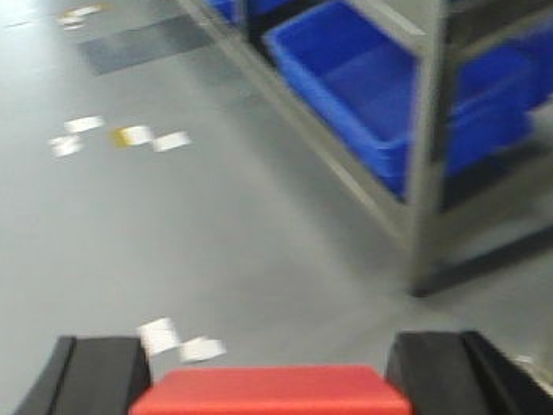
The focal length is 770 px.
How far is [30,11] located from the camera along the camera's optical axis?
214.3 cm

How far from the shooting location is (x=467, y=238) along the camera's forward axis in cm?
134.7

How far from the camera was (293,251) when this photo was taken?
57.89 inches

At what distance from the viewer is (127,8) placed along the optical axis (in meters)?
2.13

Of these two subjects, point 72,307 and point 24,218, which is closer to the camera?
point 72,307

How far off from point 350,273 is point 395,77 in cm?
42.5

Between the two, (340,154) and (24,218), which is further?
(24,218)

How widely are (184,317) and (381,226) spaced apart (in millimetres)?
386

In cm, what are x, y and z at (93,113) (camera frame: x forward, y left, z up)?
(179.2, 42.7, 22.0)

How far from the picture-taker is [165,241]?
1496 mm

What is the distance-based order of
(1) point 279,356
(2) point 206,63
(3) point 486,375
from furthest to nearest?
1. (2) point 206,63
2. (1) point 279,356
3. (3) point 486,375

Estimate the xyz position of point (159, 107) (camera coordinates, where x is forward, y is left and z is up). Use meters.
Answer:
(1.805, 0.276, 0.237)

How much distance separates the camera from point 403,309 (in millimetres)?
1368

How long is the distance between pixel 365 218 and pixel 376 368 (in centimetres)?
34.3

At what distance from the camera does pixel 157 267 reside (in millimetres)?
1448

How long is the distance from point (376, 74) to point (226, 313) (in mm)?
586

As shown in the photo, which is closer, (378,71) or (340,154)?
(340,154)

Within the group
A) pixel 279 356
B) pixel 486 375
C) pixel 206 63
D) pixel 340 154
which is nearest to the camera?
pixel 486 375

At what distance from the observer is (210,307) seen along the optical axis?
4.523 ft

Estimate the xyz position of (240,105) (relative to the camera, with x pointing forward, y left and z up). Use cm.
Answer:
(180.2, 8.4, 24.0)

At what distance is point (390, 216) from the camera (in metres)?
1.34

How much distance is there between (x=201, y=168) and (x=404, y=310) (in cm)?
54.4

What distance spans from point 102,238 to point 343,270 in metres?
0.47
